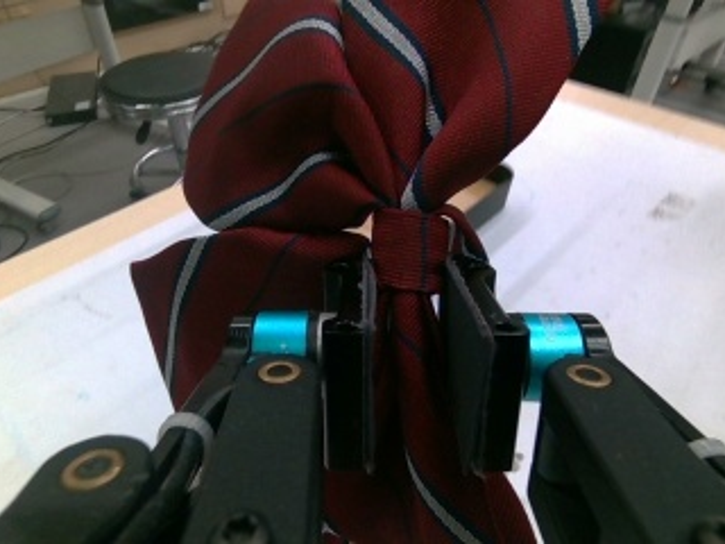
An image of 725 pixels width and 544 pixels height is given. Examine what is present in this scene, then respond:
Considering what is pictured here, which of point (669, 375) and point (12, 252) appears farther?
point (12, 252)

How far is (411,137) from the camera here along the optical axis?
97 millimetres

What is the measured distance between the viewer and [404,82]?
0.095m

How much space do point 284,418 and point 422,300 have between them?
4.2 cm

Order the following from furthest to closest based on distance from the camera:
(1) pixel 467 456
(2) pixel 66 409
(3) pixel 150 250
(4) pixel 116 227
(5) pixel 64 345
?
(4) pixel 116 227
(3) pixel 150 250
(5) pixel 64 345
(2) pixel 66 409
(1) pixel 467 456

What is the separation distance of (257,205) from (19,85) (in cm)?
255.9

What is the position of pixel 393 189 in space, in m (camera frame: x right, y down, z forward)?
(0.006, -0.016, 0.096)

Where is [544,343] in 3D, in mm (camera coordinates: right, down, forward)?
(29, 11, 78)

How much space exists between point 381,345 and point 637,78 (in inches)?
86.60

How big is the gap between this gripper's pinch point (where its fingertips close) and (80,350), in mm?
263

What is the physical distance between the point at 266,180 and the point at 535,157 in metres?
0.423

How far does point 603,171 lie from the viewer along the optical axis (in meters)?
0.461

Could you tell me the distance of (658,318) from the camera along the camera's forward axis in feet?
1.065

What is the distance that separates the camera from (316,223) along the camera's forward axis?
0.354ft

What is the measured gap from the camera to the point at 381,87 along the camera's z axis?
0.096m

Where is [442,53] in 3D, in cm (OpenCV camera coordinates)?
(1.5, -4.1, 9.3)

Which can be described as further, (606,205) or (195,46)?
(195,46)

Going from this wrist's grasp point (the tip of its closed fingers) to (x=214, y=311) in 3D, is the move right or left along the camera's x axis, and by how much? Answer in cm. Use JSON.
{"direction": "left", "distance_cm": 4.5}

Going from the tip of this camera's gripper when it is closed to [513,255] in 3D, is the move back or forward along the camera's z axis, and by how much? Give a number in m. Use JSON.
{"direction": "forward", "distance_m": 0.256}

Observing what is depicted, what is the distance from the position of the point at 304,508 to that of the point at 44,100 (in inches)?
98.40

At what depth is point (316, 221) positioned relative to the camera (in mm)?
107

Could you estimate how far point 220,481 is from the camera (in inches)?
2.04

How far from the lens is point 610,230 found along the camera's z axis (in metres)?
0.395

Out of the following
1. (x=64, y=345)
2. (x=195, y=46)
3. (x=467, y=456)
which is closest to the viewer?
(x=467, y=456)

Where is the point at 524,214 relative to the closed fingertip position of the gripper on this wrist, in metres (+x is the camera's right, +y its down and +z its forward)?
(0.126, -0.055, 0.296)

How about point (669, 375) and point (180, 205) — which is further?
point (180, 205)
